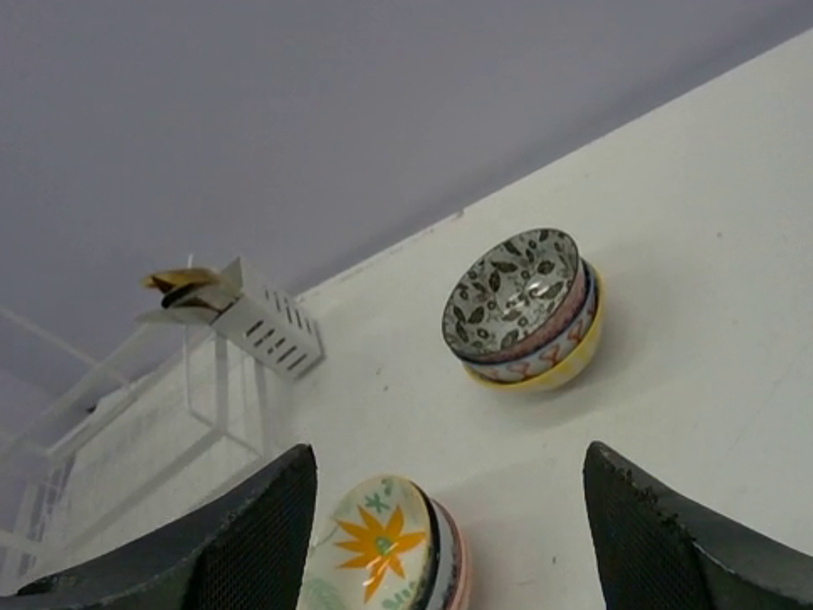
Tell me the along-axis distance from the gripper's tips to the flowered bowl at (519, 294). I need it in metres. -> 0.294 m
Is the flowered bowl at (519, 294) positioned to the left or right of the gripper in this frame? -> right
